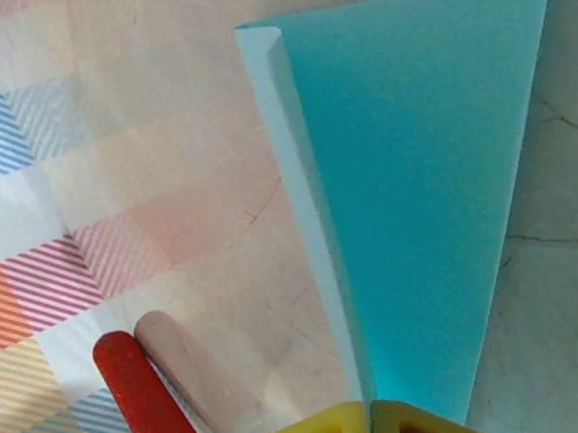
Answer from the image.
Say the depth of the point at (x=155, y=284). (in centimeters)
~38.6 centimeters
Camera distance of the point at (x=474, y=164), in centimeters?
~9.3 centimeters
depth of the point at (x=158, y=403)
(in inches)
~19.0 inches
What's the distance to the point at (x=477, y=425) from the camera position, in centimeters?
~13.1 centimeters
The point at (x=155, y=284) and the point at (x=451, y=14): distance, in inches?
~12.9 inches
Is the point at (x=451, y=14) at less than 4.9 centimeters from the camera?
no
